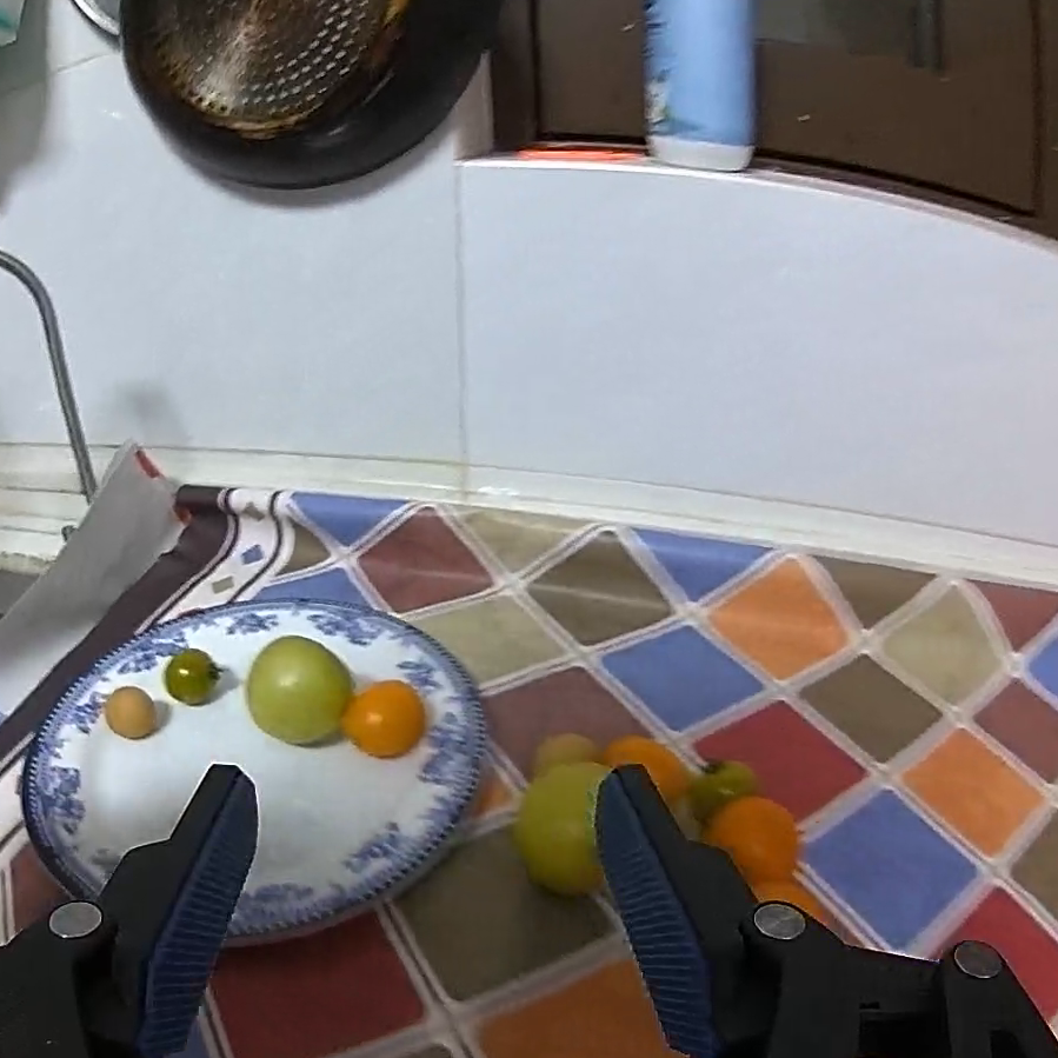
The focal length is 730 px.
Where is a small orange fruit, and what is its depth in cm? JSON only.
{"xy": [386, 720], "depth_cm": 31.5}
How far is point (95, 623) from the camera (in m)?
0.43
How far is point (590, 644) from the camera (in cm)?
39.3
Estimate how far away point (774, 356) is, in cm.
35.8
